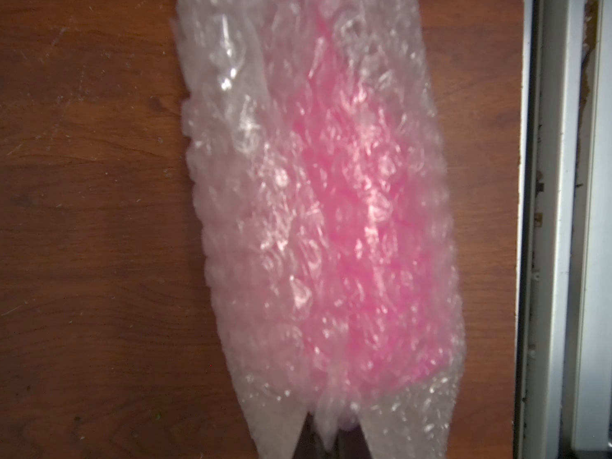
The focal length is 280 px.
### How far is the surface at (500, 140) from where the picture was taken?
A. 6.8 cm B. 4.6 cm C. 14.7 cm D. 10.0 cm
C.

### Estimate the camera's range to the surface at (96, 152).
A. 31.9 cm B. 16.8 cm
B.

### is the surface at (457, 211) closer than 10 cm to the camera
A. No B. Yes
A.

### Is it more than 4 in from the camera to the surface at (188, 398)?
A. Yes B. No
A.

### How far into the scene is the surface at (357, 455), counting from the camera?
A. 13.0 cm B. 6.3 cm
B.

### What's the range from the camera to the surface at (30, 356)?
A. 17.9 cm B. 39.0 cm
A.

